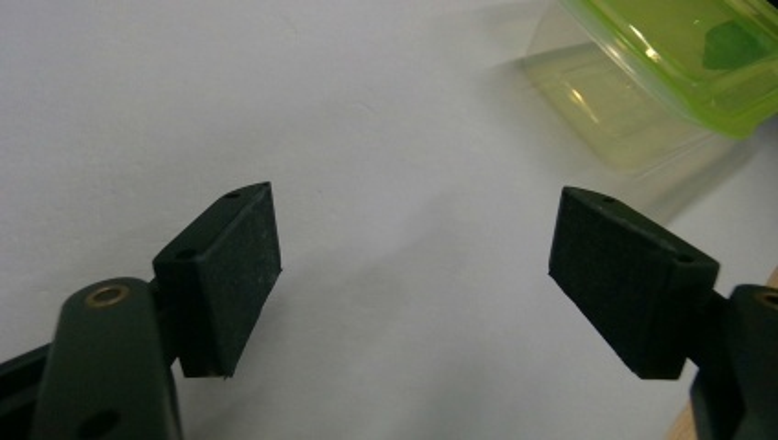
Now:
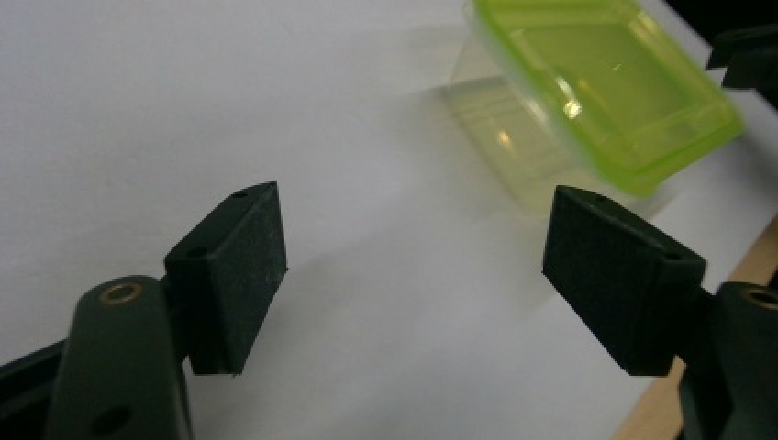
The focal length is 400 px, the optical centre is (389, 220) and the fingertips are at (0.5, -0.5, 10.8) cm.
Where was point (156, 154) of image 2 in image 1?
[162, 159]
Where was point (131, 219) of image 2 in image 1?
[138, 226]
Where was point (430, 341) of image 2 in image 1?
[457, 337]
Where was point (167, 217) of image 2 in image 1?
[174, 222]
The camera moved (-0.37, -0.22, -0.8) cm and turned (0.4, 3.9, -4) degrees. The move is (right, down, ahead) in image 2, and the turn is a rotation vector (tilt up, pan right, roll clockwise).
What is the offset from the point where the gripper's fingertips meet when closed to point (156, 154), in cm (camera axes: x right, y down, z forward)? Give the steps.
In image 1: (162, 159)
Lens distortion: small
Corrected for the turn = (162, 159) rotated by (-0.4, -3.9, 4) degrees = (130, 142)
Disparity in x = 130 - 156 = -26 px
Pixels from centre = 130 - 389 = -259 px
Depth = (focal length × move right - pixels from centre × move ahead) / disparity = (400 × (-0.37) - (-259) × (-0.8)) / (-26) = (-148 - 207.2) / (-26) = -355.2 / (-26) = 13.7 cm
Right of the camera = (x - centre x) × depth / focal length = (156 - 389) × 13.7 / 400 = -8.0 cm
Down from the camera = (y - centre y) × depth / focal length = (154 - 220) × 13.7 / 400 = -2.3 cm
Offset = (right, down, depth) - fingertips = (-8.0, -2.3, 13.7) - (0.5, -0.5, 10.8) = (-8.5, -1.8, 2.9) cm
If I closed now, would that point be between the fingertips? no
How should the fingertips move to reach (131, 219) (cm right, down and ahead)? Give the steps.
In image 1: (138, 226)
Lens distortion: small
Corrected for the turn = (138, 226) rotated by (-0.4, -3.9, 4) degrees = (98, 210)
Disparity in x = 98 - 131 = -33 px
Pixels from centre = 98 - 389 = -291 px
Depth = (focal length × move right - pixels from centre × move ahead) / disparity = (400 × (-0.37) - (-291) × (-0.8)) / (-33) = (-148 - 232.8) / (-33) = -380.8 / (-33) = 11.5 cm
Right of the camera = (x - centre x) × depth / focal length = (131 - 389) × 11.5 / 400 = -7.4 cm
Down from the camera = (y - centre y) × depth / focal length = (219 - 220) × 11.5 / 400 = 0.0 cm
Offset = (right, down, depth) - fingertips = (-7.4, 0.0, 11.5) - (0.5, -0.5, 10.8) = (-7.9, 0.5, 0.7) cm
If I closed now, would that point be between the fingertips? no
